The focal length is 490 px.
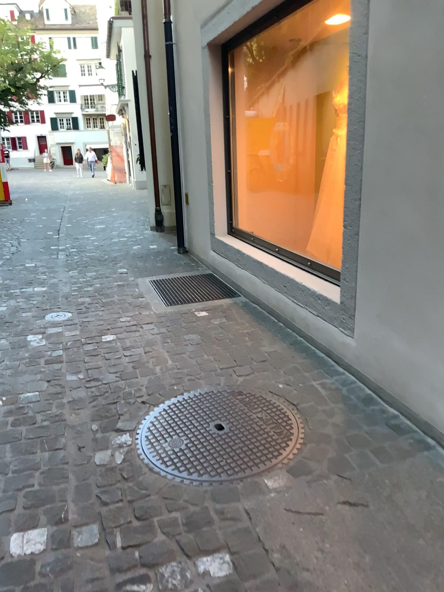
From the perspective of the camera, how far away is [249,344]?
306 centimetres

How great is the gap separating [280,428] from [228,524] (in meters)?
0.61

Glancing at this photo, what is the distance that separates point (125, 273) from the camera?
4.90 meters

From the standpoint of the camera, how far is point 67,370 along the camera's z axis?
111 inches

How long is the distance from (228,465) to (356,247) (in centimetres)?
117

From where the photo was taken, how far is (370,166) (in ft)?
7.17

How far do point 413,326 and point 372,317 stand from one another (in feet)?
1.10

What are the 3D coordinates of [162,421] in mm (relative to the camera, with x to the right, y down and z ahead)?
(-270, 601, 2246)

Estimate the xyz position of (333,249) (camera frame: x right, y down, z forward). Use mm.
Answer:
(941, -334, 4129)

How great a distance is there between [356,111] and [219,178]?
253cm

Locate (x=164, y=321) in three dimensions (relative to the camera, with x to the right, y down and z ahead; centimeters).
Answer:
(-41, 23, 354)

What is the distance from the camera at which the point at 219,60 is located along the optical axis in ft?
14.4

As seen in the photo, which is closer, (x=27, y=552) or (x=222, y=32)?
(x=27, y=552)

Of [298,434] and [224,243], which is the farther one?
[224,243]

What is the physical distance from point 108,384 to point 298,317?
1236mm

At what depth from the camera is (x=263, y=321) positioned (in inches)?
137

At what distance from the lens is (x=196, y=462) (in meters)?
1.94

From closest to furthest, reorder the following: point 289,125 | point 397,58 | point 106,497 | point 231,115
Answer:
point 106,497 < point 397,58 < point 231,115 < point 289,125

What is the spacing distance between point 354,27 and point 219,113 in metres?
2.44

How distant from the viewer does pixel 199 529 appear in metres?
1.59

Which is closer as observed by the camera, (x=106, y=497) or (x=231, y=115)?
(x=106, y=497)

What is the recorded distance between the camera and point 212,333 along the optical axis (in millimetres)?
3275

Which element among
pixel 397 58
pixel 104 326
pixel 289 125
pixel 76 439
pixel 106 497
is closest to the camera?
pixel 106 497
